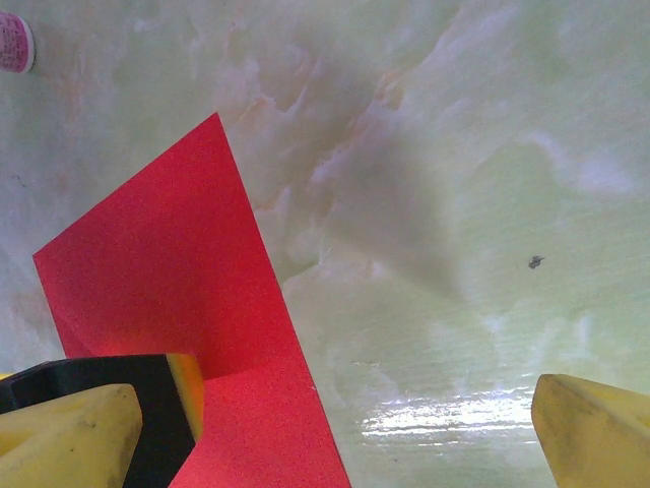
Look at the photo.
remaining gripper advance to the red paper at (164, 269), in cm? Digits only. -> 9.4
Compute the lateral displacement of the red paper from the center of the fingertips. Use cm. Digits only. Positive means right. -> -7.9
